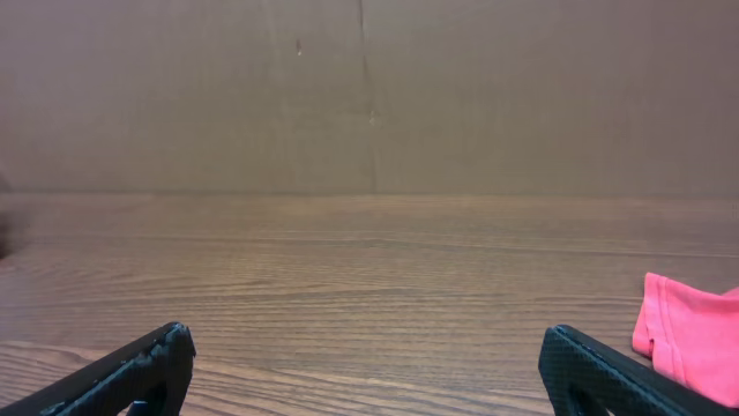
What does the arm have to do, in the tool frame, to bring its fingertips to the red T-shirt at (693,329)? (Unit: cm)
28cm to the right, 16cm down and 18cm forward.
